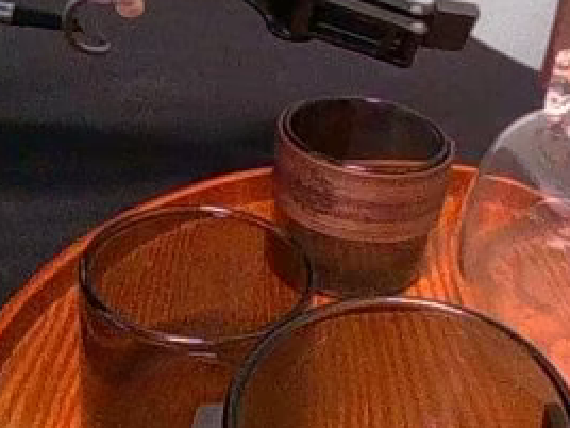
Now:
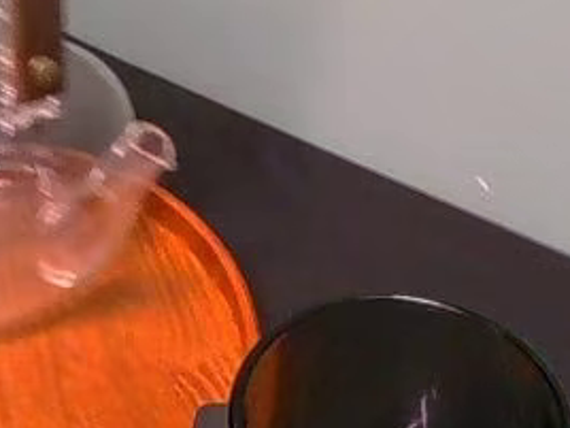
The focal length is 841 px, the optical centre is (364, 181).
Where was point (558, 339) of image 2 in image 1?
out of view
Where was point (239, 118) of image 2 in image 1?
out of view
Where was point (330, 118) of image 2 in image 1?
out of view
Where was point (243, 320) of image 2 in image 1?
out of view
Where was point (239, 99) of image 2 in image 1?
out of view
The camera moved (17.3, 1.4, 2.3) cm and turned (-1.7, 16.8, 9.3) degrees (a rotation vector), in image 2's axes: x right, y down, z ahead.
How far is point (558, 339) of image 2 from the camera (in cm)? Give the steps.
Same point in image 1: out of view, so can't triangulate
Estimated depth ≈ 33.8 cm
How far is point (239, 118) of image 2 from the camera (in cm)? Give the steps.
Same point in image 1: out of view, so can't triangulate
Estimated depth ≈ 49.3 cm
